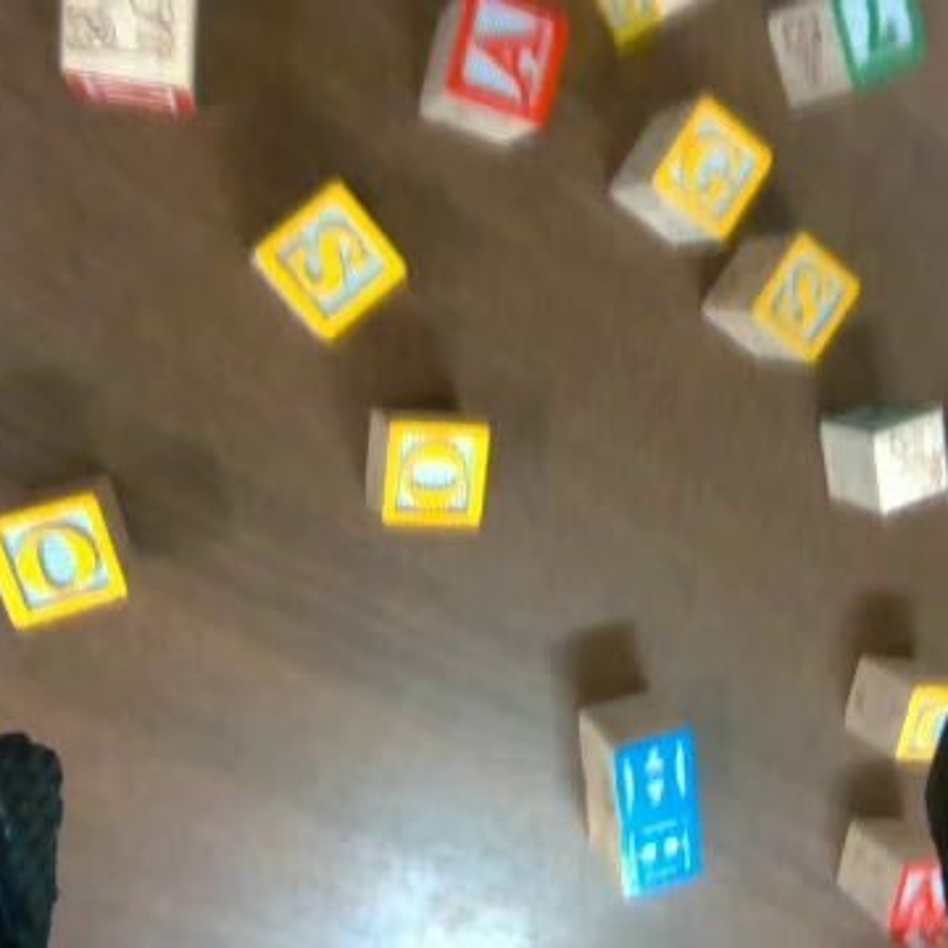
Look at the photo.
Input: Does nudging the wooden block at (696, 167) on its right side, as the camera sees it, move it closer or farther, relative to the yellow-faced block at (48, 543)?
Output: closer
Input: If this photo were mirrored top-to-bottom, would the wooden block at (696, 167) appear on the left or right of the yellow-faced block at (48, 543)?
Output: right
Input: If pixels are streamed from the bottom row upward, does the wooden block at (696, 167) arrive before the yellow-faced block at (48, 543)?
Output: no
